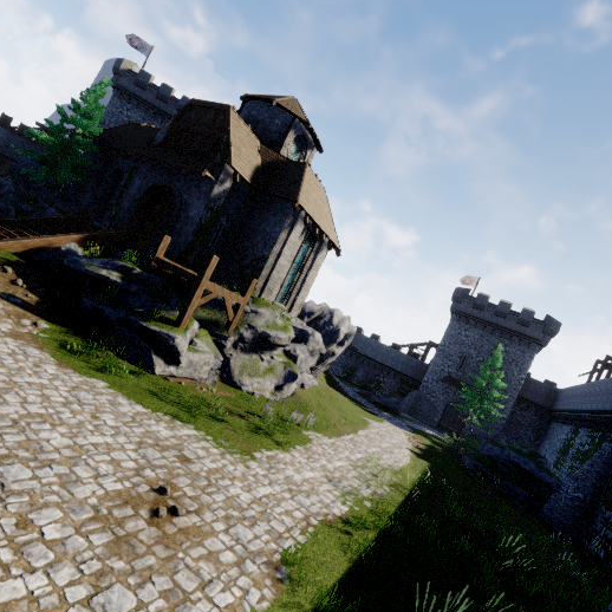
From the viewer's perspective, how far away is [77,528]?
535 cm

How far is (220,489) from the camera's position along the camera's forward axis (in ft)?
26.7

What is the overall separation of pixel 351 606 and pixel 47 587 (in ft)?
14.8

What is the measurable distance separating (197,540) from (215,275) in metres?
17.3

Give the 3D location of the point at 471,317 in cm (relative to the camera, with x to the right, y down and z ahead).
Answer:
(2021, 141, 4595)

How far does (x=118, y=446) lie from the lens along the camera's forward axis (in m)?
8.00

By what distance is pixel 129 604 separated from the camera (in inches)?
181

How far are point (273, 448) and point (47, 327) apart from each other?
28.6 ft

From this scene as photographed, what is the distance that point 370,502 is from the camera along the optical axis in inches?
456

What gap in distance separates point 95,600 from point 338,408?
20558 mm

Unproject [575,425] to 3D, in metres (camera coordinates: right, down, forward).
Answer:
(22.16, 9.87, 30.69)

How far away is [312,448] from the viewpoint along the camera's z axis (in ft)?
46.5

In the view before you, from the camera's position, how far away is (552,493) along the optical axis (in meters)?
24.0

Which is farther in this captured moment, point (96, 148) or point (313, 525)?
point (96, 148)

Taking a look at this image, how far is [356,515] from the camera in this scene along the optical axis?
9631mm

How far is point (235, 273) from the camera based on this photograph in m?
21.7

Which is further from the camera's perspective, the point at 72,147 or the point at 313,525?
the point at 72,147

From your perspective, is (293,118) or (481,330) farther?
(481,330)

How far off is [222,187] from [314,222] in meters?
5.70

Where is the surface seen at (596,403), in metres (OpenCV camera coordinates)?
(20.86, 7.03, 26.93)

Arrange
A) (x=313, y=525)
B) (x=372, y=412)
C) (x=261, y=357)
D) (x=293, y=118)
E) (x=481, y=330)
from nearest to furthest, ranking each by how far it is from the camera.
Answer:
(x=313, y=525) → (x=261, y=357) → (x=293, y=118) → (x=372, y=412) → (x=481, y=330)

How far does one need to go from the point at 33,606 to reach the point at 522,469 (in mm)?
28317

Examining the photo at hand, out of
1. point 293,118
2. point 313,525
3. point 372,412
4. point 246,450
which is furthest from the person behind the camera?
point 372,412
